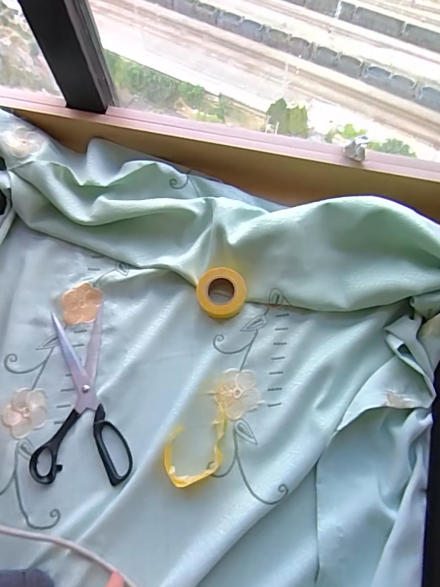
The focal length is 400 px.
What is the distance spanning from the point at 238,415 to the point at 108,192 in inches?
14.86

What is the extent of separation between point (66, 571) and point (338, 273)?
482 mm

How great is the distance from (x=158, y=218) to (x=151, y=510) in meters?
0.38

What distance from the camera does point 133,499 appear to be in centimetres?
47.6

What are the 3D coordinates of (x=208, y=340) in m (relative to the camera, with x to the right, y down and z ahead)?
(-0.015, 0.063, 0.546)

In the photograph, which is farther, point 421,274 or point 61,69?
point 61,69

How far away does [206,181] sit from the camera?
0.63 m

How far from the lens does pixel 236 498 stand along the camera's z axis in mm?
468

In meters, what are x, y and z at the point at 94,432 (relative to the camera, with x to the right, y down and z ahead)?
(-0.157, 0.175, 0.508)

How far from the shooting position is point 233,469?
1.604ft

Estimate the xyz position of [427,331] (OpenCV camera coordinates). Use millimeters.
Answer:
(265, 49, 517)

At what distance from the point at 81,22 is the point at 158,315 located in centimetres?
39.5

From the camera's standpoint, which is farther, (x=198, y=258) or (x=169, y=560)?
(x=198, y=258)

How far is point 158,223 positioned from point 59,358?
0.23 meters

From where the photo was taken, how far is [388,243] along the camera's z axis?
534 mm

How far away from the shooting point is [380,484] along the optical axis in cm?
46.4

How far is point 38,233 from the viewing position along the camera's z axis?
615mm

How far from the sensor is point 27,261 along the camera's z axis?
0.60m

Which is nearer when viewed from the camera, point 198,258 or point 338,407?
point 338,407

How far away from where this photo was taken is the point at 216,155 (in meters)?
0.63

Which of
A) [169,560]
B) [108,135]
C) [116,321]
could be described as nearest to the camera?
[169,560]

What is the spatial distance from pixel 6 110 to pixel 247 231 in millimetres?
435

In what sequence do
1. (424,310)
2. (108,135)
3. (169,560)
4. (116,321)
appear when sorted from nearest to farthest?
1. (169,560)
2. (424,310)
3. (116,321)
4. (108,135)
